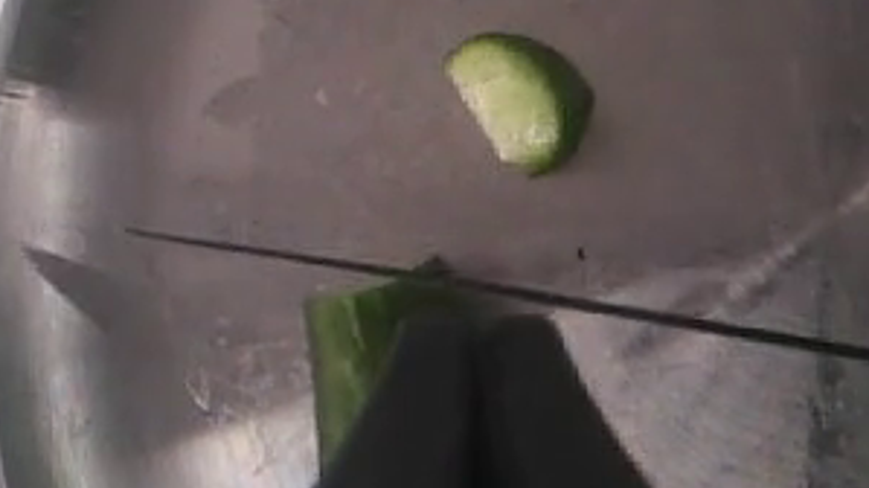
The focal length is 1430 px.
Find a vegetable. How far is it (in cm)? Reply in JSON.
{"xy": [524, 91], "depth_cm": 21.8}
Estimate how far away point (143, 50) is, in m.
0.233
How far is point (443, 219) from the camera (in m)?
0.223
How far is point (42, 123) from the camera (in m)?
0.228
